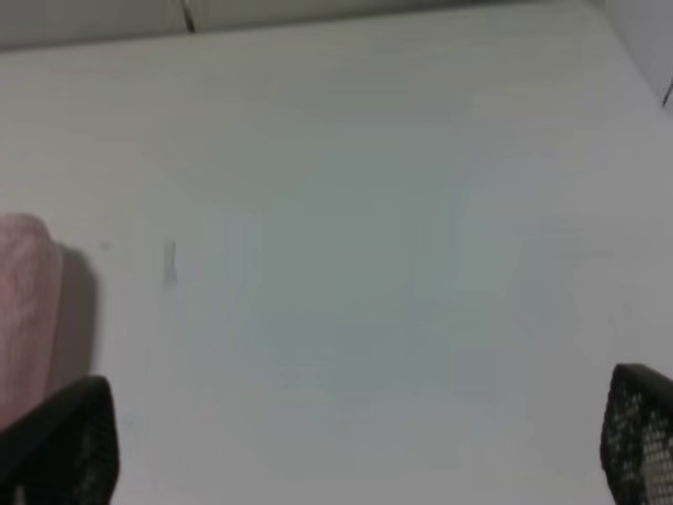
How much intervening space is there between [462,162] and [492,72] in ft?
0.410

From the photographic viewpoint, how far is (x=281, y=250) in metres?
0.470

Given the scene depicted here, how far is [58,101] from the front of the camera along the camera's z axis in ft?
1.903

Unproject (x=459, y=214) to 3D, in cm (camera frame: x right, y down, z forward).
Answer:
(9.1, -3.0, 49.0)

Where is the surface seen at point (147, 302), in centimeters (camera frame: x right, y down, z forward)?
(-13.2, 3.4, 44.4)

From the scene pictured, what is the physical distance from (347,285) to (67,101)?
0.323 m

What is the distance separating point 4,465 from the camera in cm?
8.1

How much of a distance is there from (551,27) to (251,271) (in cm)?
40.3

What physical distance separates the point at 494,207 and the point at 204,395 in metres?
0.255

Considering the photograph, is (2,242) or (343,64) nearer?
(2,242)

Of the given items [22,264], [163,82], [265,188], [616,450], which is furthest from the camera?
[163,82]

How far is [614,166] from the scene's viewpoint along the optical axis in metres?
0.518

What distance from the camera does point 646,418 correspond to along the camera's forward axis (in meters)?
0.100

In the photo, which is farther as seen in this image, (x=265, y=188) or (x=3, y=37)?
(x=3, y=37)

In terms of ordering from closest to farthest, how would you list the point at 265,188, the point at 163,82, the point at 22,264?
the point at 22,264
the point at 265,188
the point at 163,82

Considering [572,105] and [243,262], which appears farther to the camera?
[572,105]

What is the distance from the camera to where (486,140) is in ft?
1.772

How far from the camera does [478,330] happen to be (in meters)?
0.425

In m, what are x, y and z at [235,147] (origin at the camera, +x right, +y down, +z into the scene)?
(-0.088, -0.089, 0.540)

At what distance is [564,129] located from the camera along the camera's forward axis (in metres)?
0.546

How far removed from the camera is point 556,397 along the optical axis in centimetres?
39.4

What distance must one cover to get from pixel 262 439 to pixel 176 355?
8.3 cm

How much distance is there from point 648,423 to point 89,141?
53.1 centimetres
